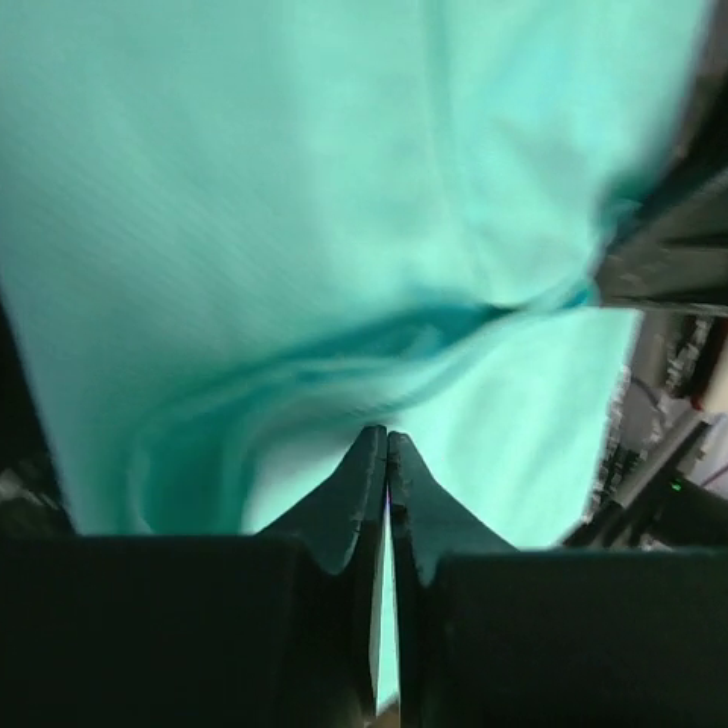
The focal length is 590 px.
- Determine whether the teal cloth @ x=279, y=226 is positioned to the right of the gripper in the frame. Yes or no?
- No.
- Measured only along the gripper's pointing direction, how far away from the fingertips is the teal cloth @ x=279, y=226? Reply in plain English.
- The approach-axis offset between the TCP and the teal cloth @ x=279, y=226 is 1.8 centimetres.
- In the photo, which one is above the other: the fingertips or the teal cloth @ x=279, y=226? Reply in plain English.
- In the photo, the teal cloth @ x=279, y=226 is above the fingertips.
